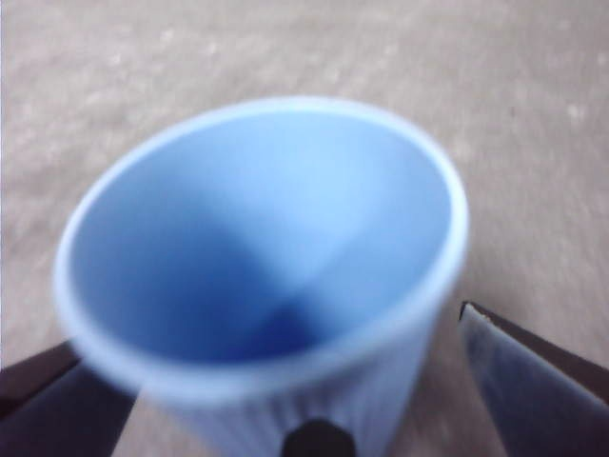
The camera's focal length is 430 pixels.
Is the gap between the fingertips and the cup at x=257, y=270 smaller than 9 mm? No.
